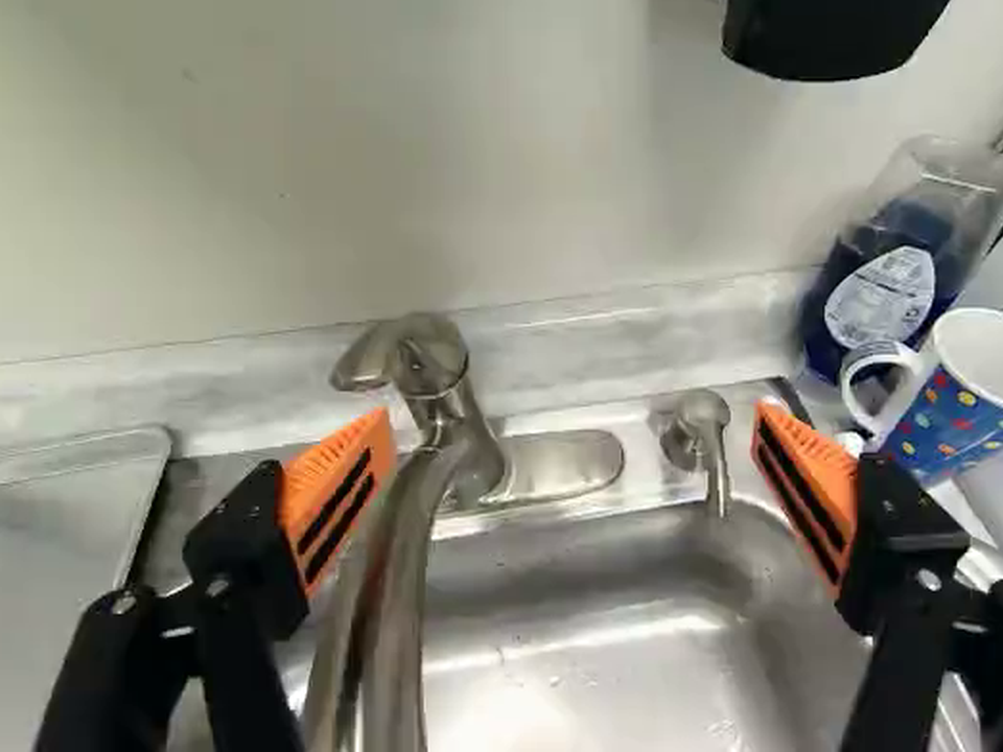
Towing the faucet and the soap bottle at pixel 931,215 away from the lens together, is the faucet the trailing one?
Yes.

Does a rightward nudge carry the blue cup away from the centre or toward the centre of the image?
Away from the centre.

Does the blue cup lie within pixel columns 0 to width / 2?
No.

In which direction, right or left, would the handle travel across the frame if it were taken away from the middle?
Right.

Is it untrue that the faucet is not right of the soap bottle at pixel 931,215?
No.

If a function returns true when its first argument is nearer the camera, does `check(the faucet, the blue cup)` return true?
Yes.

